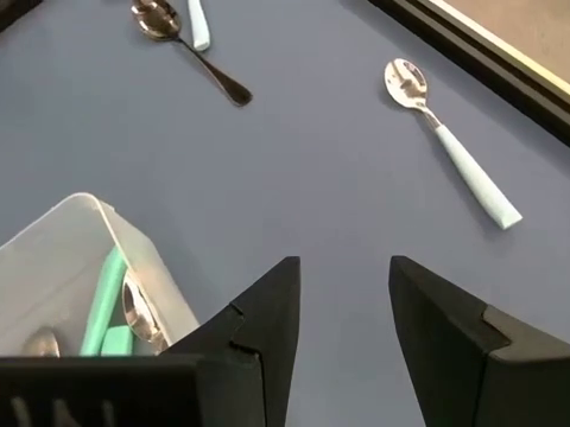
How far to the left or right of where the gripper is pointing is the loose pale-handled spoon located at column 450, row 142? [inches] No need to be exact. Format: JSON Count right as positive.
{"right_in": 3}
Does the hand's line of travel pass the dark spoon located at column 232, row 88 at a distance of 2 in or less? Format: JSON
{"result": false}
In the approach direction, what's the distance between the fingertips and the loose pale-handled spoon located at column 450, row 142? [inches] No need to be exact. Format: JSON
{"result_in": 7}
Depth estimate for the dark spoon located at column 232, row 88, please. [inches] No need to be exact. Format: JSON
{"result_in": 14}
